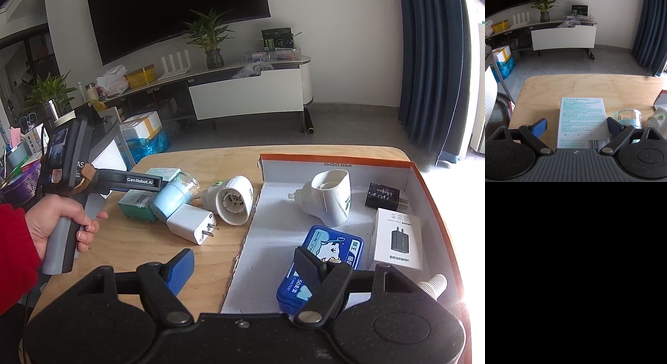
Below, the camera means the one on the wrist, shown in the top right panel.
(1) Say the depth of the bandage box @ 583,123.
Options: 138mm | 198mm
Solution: 138mm
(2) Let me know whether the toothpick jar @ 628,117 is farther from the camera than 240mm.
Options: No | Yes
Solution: No
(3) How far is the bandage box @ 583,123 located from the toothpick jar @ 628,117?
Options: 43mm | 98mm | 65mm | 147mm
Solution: 65mm
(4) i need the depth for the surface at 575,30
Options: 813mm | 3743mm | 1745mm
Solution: 813mm
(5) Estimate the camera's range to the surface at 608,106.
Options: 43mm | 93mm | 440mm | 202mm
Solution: 202mm
